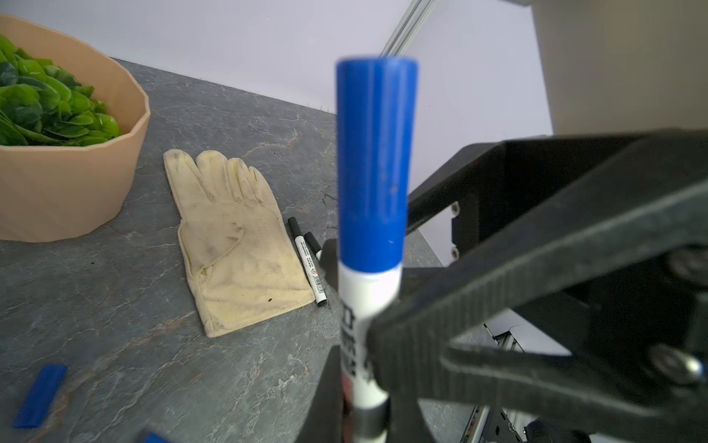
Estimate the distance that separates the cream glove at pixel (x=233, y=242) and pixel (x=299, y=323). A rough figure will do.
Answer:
127 mm
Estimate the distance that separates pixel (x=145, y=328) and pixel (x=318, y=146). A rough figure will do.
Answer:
445 mm
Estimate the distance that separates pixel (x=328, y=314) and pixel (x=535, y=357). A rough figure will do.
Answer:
309 mm
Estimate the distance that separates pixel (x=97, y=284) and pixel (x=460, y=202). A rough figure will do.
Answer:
311 mm
